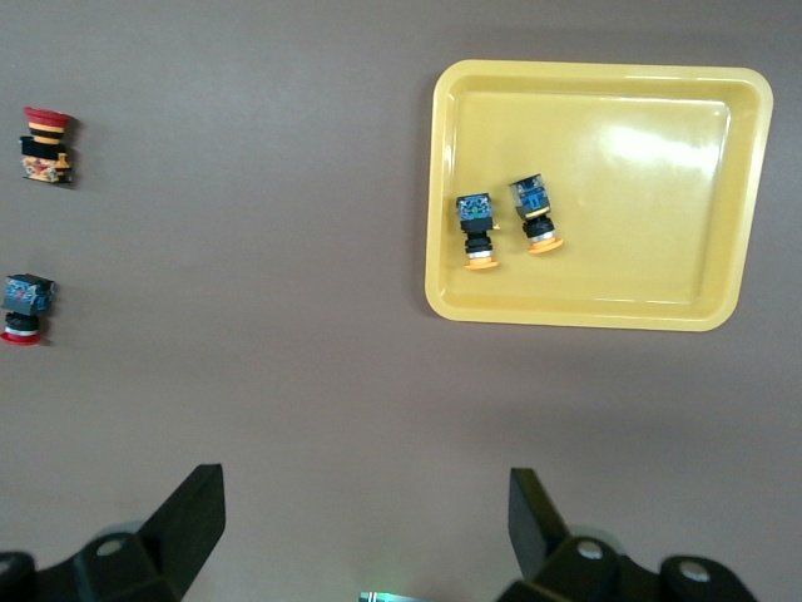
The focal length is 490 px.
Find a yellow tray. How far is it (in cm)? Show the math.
Pixel: (647, 151)
Edge pixels: (430, 187), (755, 201)
Size in the image = sqrt((755 - 430)^2 + (201 - 187)^2) = 325 px
Real size: about 33.1 cm
Distance from the camera = focal length * real size / size in the image = 490 * 33.1 / 325 = 49.9 cm
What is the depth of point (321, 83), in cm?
51.1
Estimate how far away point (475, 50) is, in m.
0.50
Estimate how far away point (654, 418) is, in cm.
56.6
